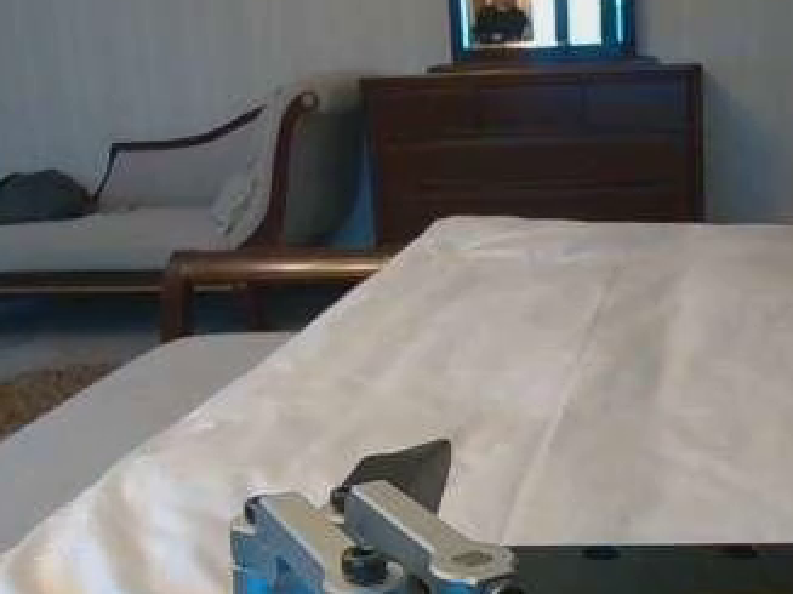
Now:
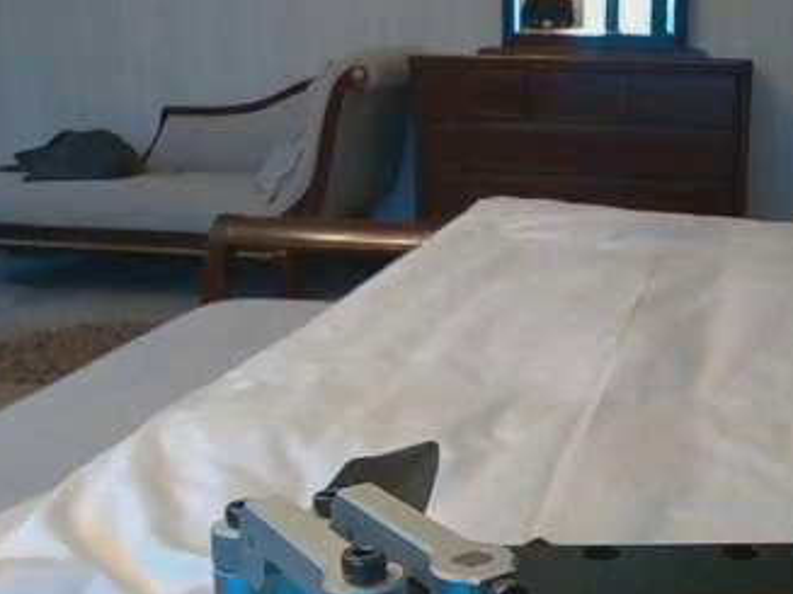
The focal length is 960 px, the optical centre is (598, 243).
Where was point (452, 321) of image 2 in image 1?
[413, 346]
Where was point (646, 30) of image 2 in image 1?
[595, 39]
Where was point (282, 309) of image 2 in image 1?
[243, 343]
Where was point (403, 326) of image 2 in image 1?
[364, 354]
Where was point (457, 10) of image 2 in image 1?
[404, 30]
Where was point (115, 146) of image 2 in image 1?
[64, 186]
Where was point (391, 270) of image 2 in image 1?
[352, 296]
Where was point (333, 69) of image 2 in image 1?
[283, 95]
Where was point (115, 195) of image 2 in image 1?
[67, 235]
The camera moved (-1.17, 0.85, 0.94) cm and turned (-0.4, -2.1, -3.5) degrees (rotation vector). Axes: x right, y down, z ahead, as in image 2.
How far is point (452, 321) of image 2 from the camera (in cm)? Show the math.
Match in image 1: (413, 346)
Lens distortion: small
Corrected for the turn = (413, 346) rotated by (0.4, 2.1, 3.5) degrees = (444, 328)
Shift in x = 444 - 452 = -8 px, too small to triangulate
Estimated depth ≈ 111.7 cm
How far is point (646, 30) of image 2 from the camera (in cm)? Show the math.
Match in image 1: (595, 39)
Lens distortion: small
Corrected for the turn = (595, 39) rotated by (0.4, 2.1, 3.5) degrees = (643, 33)
Shift in x = 643 - 646 = -3 px, too small to triangulate
Estimated depth ≈ 352.2 cm
